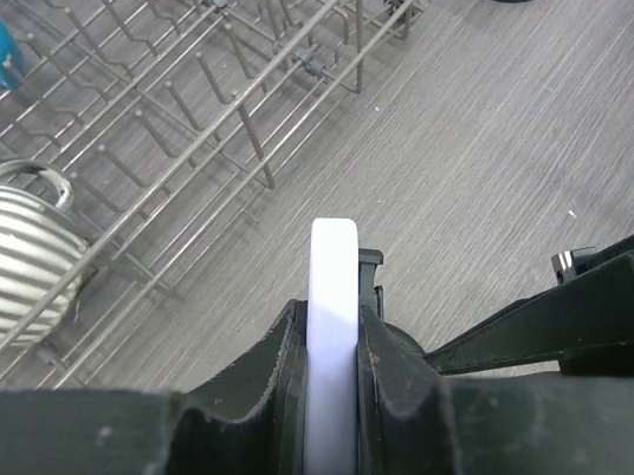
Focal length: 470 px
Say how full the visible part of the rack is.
Mostly empty
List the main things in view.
Wire rack, striped cup, blue item, black gripper, white strip, grey floor
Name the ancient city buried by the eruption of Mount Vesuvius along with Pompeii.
Herculaneum
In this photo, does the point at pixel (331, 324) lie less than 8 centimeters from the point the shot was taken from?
no
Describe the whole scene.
A metal wire rack with rows of prongs, like one from a dishwasher, runs across the upper left above a grey wood-look floor. A white cup with dark stripes sits in it at the left, and part of something blue shows in the top left corner. Black gripper parts fill the bottom and right, with a long white strip standing out in the middle.
